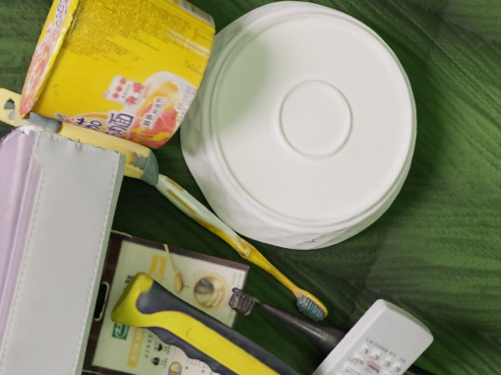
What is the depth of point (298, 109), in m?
0.721
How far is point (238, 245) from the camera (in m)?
0.743
